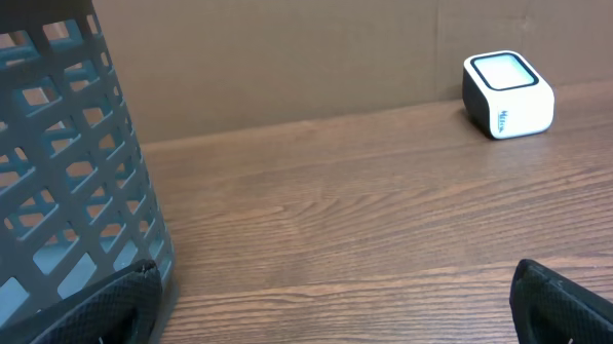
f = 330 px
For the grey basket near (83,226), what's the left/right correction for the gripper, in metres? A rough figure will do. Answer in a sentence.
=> Seen from the wrist camera, the grey basket near (83,226) is offset from the fingertips by 0.14 m to the left.
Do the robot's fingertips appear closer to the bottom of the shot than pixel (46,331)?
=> No.
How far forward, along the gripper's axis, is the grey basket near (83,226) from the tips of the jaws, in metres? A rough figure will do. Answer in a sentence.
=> Looking down the gripper's axis, the fingertips are behind the grey basket near (83,226) by 0.08 m.
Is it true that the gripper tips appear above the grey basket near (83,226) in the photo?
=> No.
